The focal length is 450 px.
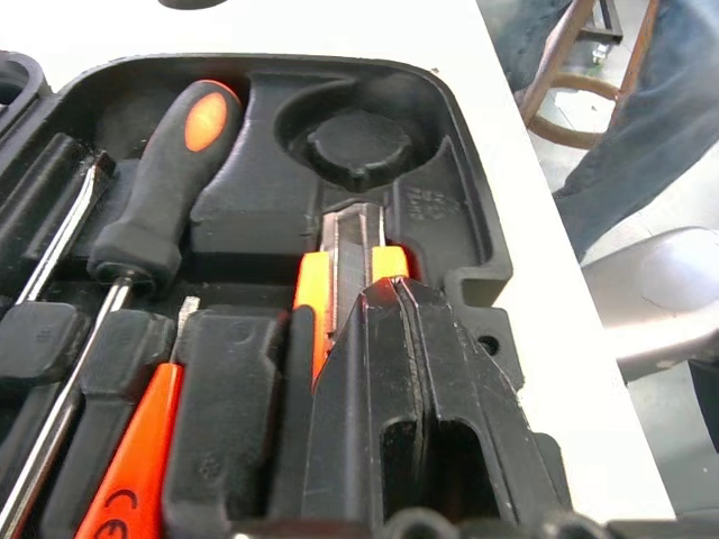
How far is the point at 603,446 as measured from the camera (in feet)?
0.339

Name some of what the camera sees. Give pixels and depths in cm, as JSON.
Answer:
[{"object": "knife", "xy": [349, 264], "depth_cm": 11.8}]

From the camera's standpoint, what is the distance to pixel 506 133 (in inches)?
6.86

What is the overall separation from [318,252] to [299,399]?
4.4cm

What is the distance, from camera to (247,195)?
0.419ft

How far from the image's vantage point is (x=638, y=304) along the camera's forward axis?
258 millimetres

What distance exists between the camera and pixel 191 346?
0.324 feet

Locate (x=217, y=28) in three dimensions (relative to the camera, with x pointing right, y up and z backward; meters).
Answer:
(-0.066, 0.111, -0.200)

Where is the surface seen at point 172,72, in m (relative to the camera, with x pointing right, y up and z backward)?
(-0.071, 0.075, -0.164)

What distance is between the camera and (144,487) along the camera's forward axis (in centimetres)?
8.2

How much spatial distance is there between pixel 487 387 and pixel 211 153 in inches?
4.52

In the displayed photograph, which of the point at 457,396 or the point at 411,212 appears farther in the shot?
the point at 411,212

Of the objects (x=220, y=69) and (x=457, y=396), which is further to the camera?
(x=220, y=69)

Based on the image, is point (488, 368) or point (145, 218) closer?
point (488, 368)

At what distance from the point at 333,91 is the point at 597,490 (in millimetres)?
144

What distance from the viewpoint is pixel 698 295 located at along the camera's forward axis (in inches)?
9.81

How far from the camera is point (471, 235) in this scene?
0.119 meters
